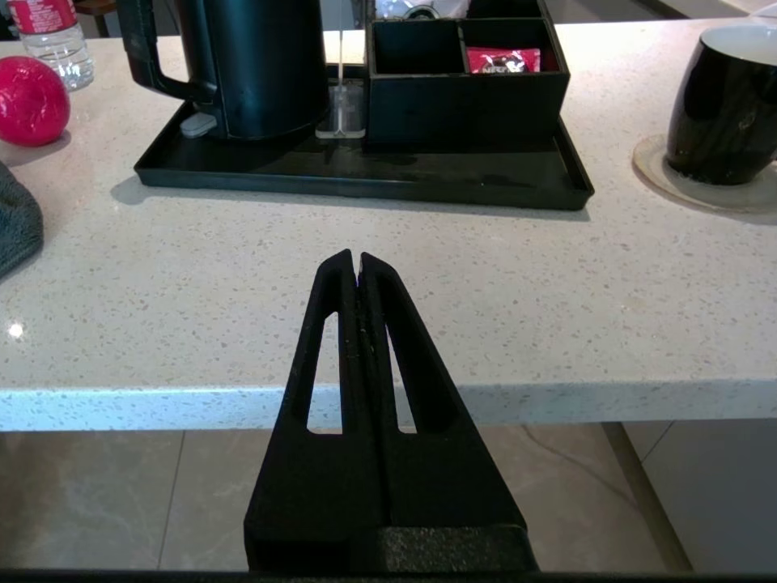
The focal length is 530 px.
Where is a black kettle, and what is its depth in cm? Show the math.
Pixel: (270, 64)
Edges: (131, 70), (325, 70)
Apparent size = 325 - 131 = 194 px
Real size ≈ 16.7 cm
Depth = focal length × real size / apparent size = 530 × 16.7 / 194 = 45.6 cm
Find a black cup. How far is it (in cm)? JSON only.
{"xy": [732, 106], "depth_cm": 37.7}
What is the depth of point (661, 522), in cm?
105.8
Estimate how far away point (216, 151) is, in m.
0.48
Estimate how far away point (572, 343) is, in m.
0.31
